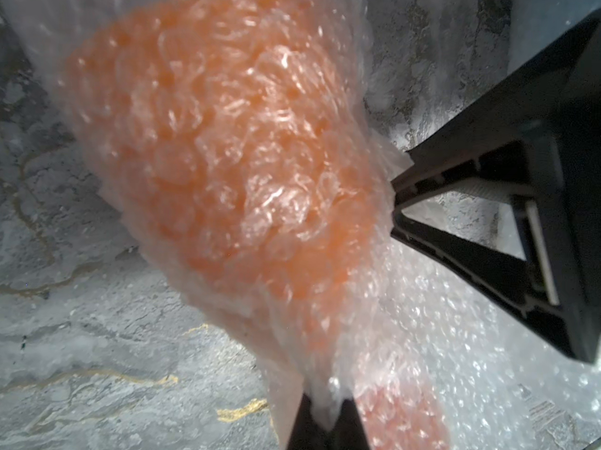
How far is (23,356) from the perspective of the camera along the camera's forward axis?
0.502 feet

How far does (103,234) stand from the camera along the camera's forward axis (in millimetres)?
152

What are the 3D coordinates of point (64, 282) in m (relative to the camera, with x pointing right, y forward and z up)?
(-0.104, 0.152, -0.024)

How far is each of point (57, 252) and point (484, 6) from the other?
25.0cm

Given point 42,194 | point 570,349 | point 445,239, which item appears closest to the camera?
point 570,349

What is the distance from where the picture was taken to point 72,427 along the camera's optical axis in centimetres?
16.1

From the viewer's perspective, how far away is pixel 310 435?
0.232 ft

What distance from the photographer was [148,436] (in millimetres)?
168

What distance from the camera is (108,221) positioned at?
0.496 ft

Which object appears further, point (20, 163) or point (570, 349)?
point (20, 163)

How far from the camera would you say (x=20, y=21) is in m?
0.134

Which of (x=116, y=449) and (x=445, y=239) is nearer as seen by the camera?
(x=445, y=239)

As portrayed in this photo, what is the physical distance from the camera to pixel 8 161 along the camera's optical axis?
14.2cm

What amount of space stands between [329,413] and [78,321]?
13.3 cm

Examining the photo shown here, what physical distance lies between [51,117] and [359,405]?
0.168 metres

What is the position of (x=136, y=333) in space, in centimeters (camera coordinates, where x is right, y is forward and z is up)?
(-7.7, 16.0, -4.9)

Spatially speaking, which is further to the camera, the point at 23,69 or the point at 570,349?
the point at 23,69

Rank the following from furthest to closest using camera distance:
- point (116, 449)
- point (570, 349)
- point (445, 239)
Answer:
point (116, 449), point (445, 239), point (570, 349)

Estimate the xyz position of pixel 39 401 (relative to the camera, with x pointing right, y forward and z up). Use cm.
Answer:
(-11.8, 15.7, -7.6)

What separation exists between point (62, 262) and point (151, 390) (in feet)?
0.232

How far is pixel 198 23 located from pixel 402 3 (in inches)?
5.16

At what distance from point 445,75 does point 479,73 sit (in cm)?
2.4

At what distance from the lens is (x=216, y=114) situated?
7.5cm
